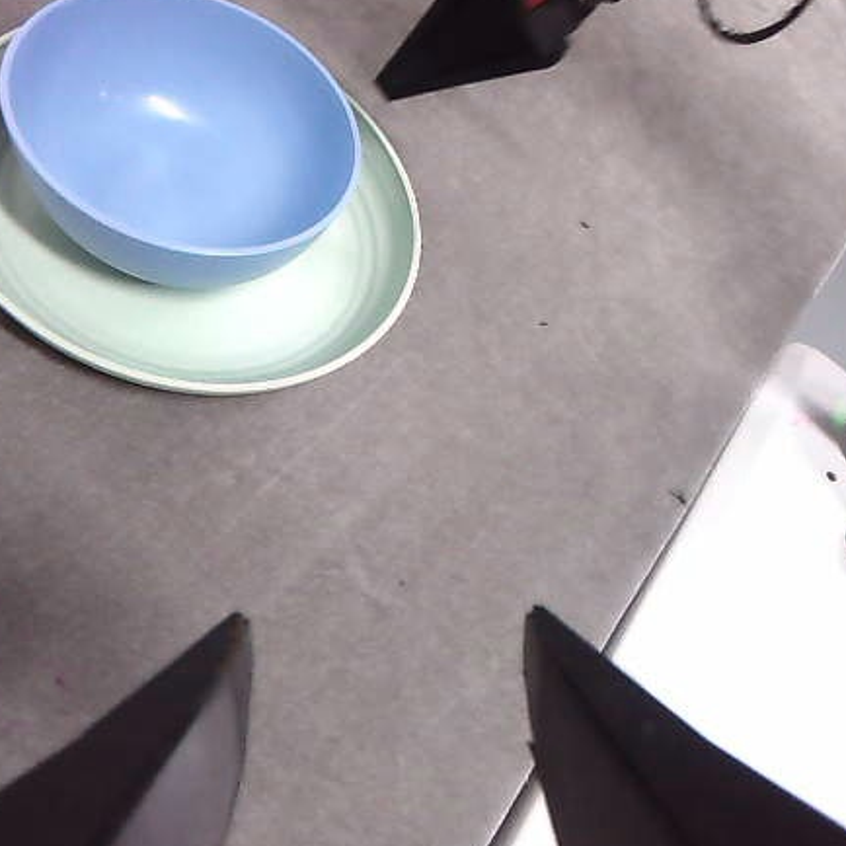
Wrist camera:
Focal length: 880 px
Where is the blue bowl @ (188, 141) relative to my fingertips, in my own frame (centimeters)? Roughly is fine. Answer: 9 cm left, 5 cm up, 32 cm forward
Sideways move to line up with the green plate @ (279, 330), please. (in centimeters) Roughly is fine. Answer: 5 cm left
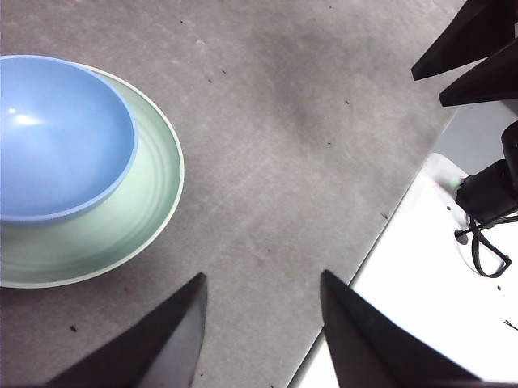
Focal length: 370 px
Where is the blue bowl @ (69, 127) relative to my fingertips, in my own frame (centimeters)? Roughly is fine. Answer: 15 cm left, 2 cm up, 17 cm forward
Sideways move to line up with the green plate @ (76, 250), please. (in centimeters) Roughly is fine. Answer: 13 cm left
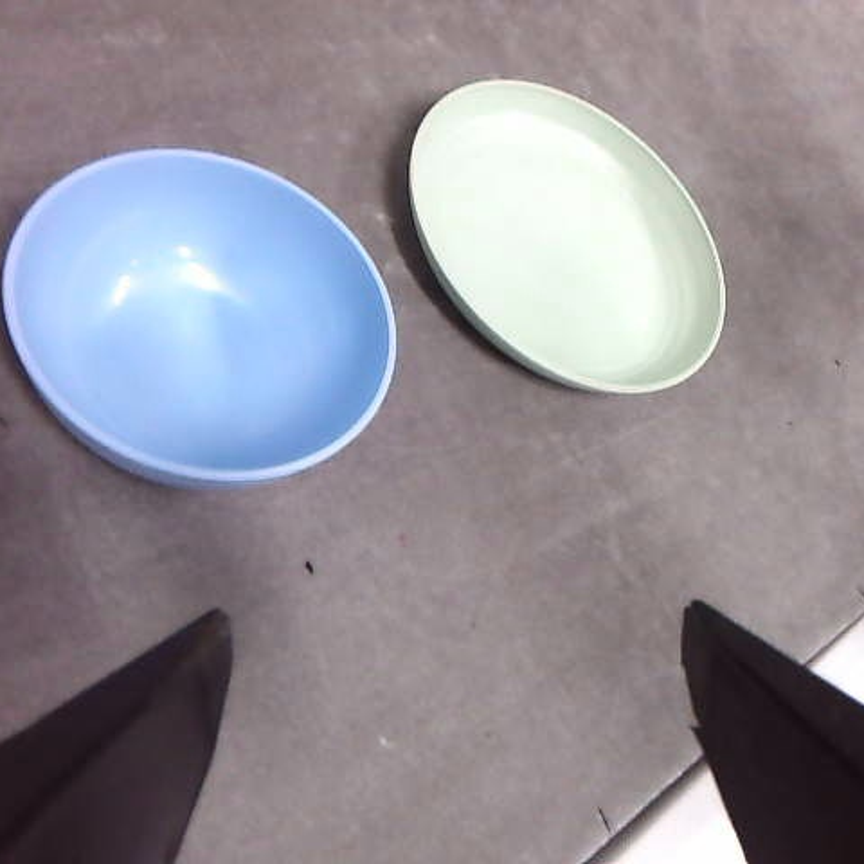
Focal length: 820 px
Where is the green plate @ (560, 233) relative to my fingertips, in my own frame (centimeters)? Roughly is fine. Answer: 6 cm right, 1 cm up, 38 cm forward
Sideways move to line up with the blue bowl @ (200, 319), please. (in centimeters) Roughly is fine. Answer: 11 cm left
